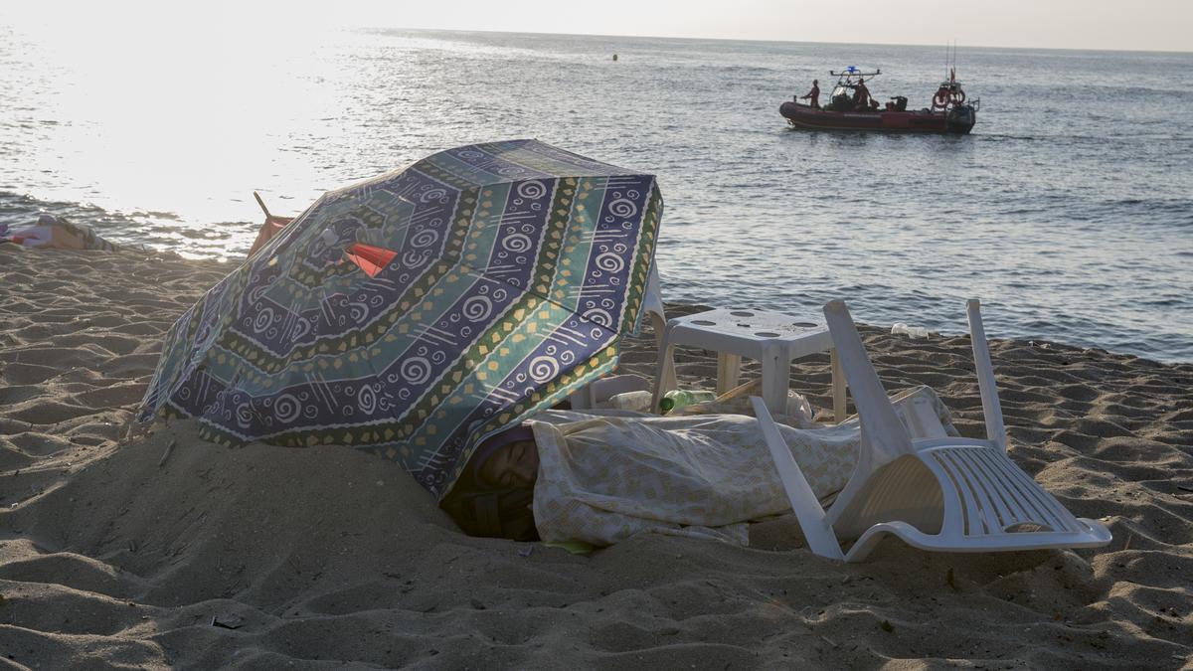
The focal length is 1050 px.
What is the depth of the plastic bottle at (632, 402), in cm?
446.5
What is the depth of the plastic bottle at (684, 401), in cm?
436.3
